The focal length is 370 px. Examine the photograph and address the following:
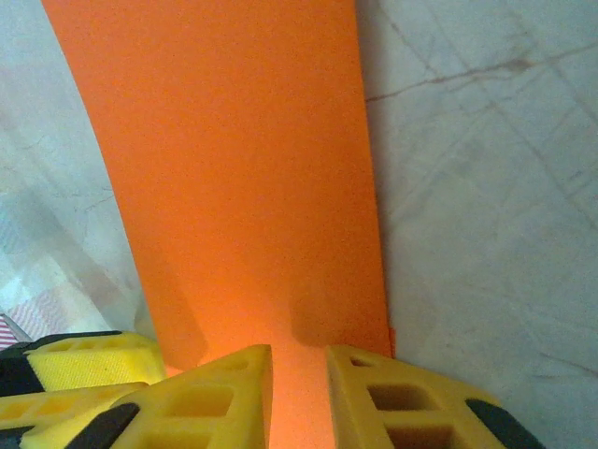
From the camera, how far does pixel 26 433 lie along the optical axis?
0.346 ft

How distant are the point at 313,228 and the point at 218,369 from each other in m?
0.035

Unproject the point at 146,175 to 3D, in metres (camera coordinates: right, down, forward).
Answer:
(-0.044, -0.015, 0.109)

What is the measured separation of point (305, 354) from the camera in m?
0.096

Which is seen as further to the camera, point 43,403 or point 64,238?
point 64,238

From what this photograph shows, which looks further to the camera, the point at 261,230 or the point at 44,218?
the point at 44,218

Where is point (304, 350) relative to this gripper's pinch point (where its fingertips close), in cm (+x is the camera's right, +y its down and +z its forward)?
(0.1, -0.3, 0.2)

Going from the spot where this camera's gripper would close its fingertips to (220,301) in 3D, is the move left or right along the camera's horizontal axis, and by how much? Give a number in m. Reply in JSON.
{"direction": "left", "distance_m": 0.024}

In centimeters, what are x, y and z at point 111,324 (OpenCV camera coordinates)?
(-10.3, 5.5, 20.5)

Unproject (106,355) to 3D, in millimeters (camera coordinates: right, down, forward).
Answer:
(-83, 57, 161)

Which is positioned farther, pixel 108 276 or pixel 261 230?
pixel 108 276

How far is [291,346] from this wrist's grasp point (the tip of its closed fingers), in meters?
0.007

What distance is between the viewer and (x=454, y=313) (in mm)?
65

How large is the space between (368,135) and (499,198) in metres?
0.022

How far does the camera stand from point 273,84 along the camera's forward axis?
0.067 meters

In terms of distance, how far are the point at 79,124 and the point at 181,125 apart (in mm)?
58

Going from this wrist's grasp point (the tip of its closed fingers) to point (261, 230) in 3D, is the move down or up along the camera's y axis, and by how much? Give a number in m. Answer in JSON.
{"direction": "up", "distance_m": 0.034}

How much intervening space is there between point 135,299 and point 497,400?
0.146 m

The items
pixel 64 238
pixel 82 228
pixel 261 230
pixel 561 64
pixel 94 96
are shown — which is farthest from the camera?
pixel 64 238

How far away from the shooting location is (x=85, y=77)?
4.23 inches

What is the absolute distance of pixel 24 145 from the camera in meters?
0.167

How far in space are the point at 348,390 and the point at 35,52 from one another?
0.464ft

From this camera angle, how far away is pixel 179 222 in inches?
4.25

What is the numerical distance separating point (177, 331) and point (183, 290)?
2.7 cm

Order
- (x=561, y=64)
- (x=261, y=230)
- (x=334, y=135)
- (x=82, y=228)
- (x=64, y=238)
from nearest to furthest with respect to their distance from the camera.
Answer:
(x=561, y=64)
(x=334, y=135)
(x=261, y=230)
(x=82, y=228)
(x=64, y=238)

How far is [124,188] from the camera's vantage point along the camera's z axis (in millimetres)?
121

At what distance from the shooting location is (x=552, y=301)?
0.054 m
